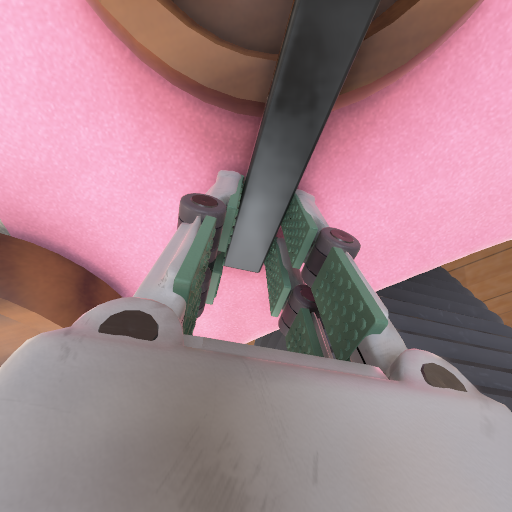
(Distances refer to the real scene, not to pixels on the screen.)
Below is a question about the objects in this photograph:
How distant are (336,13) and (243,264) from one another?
4.61 inches

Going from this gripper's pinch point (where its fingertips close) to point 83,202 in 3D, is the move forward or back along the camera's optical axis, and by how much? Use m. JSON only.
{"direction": "forward", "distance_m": 0.023}

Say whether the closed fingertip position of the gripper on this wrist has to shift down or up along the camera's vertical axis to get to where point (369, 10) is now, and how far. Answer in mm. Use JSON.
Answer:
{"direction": "up", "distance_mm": 65}

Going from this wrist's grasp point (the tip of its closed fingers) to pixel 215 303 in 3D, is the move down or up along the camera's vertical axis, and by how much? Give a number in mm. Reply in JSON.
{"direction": "down", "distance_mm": 46}

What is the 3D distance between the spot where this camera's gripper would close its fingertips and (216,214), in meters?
0.050

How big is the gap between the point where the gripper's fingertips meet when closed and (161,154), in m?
0.071

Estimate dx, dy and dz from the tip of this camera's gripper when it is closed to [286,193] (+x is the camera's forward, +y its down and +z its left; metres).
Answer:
(-0.009, -0.021, -0.015)

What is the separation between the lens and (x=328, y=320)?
0.079 metres

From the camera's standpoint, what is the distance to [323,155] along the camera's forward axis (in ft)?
0.458

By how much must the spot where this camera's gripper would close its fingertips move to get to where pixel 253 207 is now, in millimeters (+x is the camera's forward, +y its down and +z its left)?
(-3, -16, 1)

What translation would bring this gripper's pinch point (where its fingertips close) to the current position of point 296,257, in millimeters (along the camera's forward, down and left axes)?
(-26, 10, -17)

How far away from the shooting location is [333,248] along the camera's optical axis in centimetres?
8.5

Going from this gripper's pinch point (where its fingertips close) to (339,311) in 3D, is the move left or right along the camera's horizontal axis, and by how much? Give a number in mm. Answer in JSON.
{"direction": "right", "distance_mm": 25}

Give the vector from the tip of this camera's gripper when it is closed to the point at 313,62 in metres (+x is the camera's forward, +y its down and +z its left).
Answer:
(-0.044, -0.057, -0.020)

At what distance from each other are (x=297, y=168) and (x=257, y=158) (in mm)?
18

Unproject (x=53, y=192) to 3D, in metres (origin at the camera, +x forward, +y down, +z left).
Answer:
(0.148, -0.038, 0.120)

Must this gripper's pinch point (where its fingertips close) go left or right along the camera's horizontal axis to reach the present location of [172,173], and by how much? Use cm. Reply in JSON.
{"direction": "left", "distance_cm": 4.8}

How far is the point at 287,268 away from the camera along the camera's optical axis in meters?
0.122

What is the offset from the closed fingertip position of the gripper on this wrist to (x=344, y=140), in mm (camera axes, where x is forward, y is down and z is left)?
(7, -54, -48)
